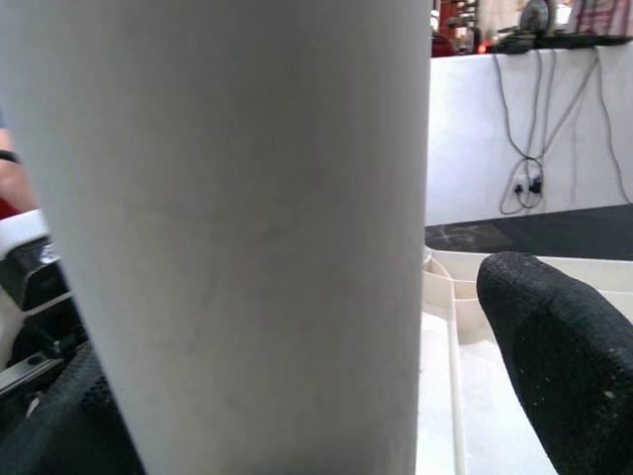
### i need the depth for the leg near (248, 228)
1: 1.9in 2: 3.8in
1

### i need the depth for pixel (113, 194)
1: 1.9in 2: 0.6in 3: 1.0in
1

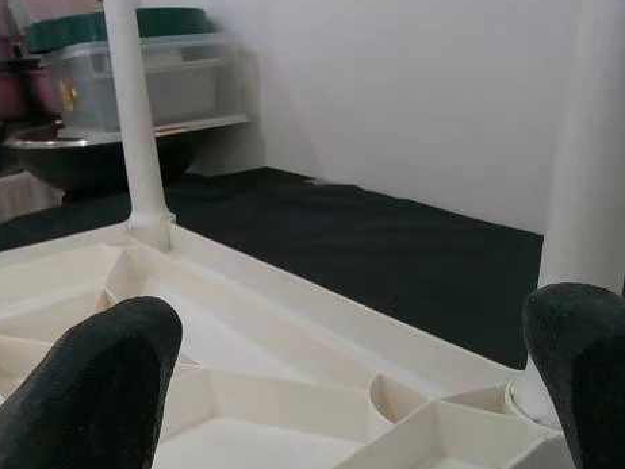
### i need the depth for pixel (33, 412)
1: 1.6in 2: 2.5in 3: 1.1in 4: 0.7in
2

### i need the depth for pixel (131, 89)
1: 22.5in 2: 11.7in 3: 6.1in
1

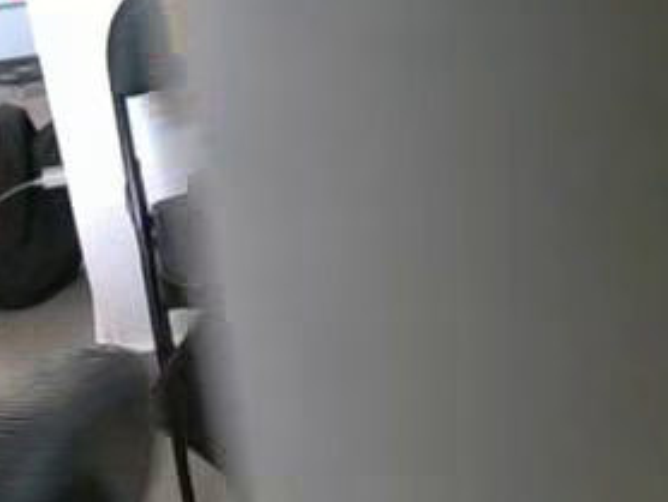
### i need the depth for pixel (440, 126)
1: 2.2in 2: 4.5in 3: 1.1in
1

### i need the depth for pixel (606, 409)
1: 0.4in 2: 0.7in 3: 1.3in 4: 2.4in
4

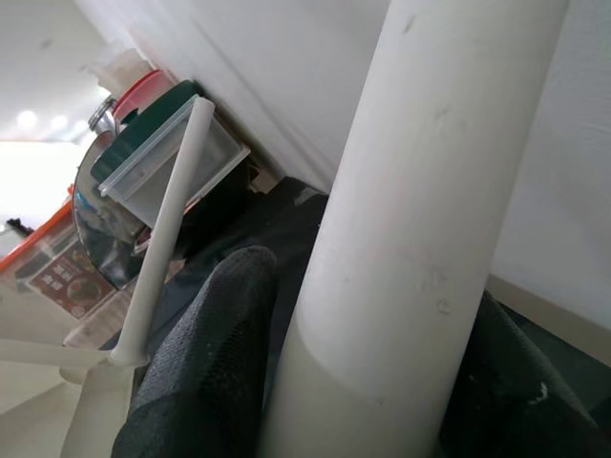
### i need the depth for the dark green lid near (137, 135)
1: 31.3in 2: 57.7in
1

### i need the depth for pixel (118, 80)
1: 21.7in 2: 46.1in 3: 98.1in
2

